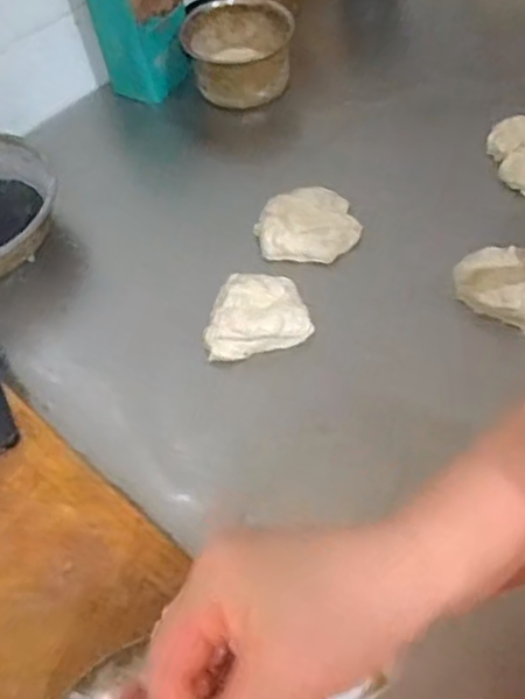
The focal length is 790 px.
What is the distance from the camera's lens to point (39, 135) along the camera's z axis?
89.8 cm

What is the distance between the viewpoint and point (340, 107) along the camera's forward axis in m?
0.87

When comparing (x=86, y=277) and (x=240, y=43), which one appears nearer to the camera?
(x=86, y=277)

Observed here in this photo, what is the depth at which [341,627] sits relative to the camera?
306 millimetres

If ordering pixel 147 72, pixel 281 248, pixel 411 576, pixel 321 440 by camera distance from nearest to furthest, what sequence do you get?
pixel 411 576 → pixel 321 440 → pixel 281 248 → pixel 147 72

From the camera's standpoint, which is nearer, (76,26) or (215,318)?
(215,318)

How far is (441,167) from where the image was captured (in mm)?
815

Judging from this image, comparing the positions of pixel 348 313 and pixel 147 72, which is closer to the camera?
pixel 348 313

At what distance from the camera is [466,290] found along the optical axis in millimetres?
701

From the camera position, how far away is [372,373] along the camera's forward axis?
69.0 centimetres

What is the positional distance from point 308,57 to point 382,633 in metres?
0.74

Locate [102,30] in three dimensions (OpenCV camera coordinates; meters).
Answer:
(-0.175, -0.347, 0.827)

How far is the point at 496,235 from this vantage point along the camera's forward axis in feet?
2.58

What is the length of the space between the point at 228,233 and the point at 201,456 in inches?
12.19

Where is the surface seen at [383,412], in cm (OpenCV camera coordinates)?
(10.2, 5.1, 66.6)

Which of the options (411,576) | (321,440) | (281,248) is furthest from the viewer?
(281,248)

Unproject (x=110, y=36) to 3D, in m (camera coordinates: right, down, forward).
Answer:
(-0.165, -0.339, 0.824)

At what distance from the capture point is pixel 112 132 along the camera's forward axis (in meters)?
0.92

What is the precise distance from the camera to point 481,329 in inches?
27.89

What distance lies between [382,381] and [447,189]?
25.3 centimetres

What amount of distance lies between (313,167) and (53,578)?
1.610 ft

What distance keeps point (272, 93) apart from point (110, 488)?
0.47 metres

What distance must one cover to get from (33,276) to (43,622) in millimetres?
343
